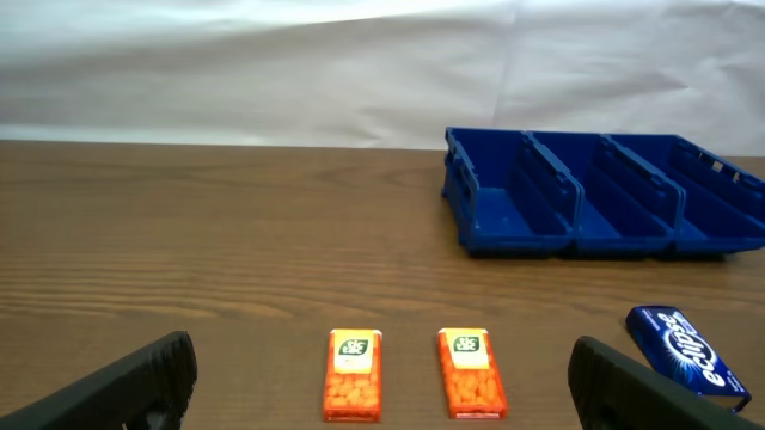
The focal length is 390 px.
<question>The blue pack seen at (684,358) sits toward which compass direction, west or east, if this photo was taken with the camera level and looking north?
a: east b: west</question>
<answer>a</answer>
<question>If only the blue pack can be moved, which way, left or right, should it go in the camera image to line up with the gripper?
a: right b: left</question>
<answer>b</answer>
